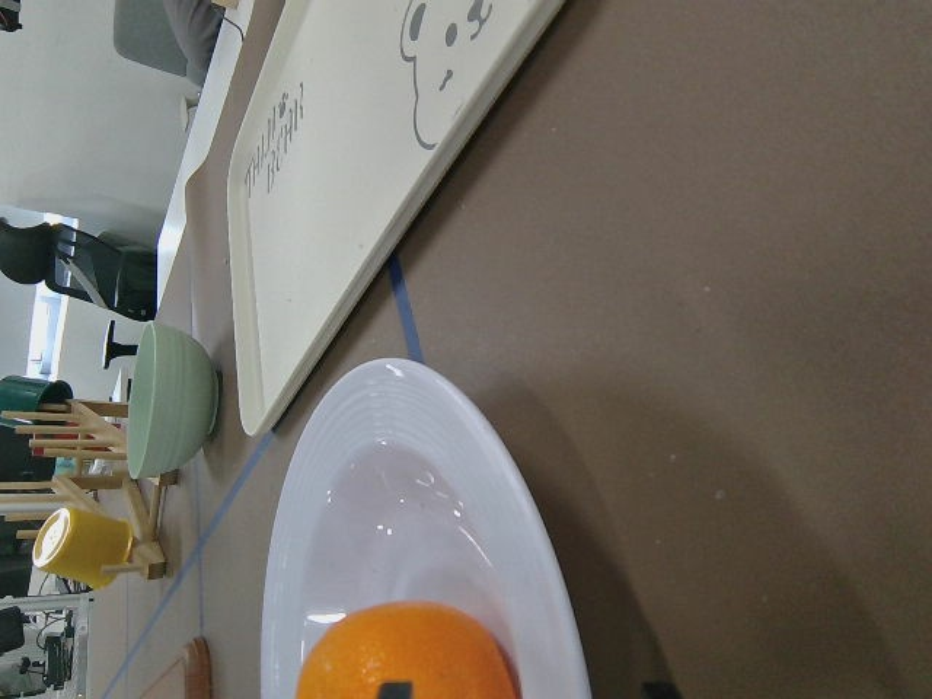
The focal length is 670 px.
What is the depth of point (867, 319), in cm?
13.5
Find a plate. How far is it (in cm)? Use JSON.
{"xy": [405, 503], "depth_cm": 25.6}
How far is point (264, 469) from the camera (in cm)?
45.5
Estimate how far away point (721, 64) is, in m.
0.170
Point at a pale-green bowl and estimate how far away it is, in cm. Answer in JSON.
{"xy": [176, 386], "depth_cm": 53.2}
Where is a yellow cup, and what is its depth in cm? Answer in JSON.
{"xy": [79, 542], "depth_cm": 67.2}
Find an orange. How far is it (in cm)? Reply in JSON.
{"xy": [425, 648], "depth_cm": 19.3}
